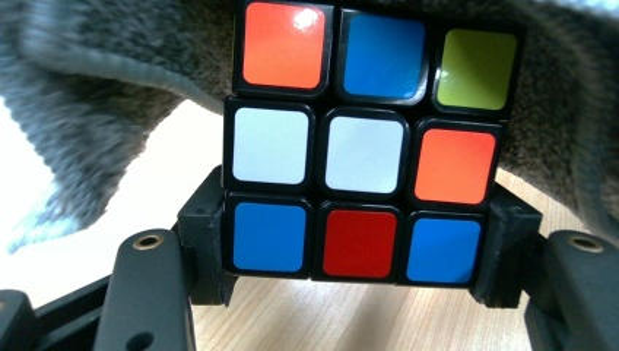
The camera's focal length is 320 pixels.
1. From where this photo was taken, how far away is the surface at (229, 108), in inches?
2.9
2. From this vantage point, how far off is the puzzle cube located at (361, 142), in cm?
7.4
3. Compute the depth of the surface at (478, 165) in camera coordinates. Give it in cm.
7.5
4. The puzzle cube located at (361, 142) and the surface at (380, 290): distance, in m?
0.133
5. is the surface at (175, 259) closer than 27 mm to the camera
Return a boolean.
false
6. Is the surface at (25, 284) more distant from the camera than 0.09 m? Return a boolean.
true
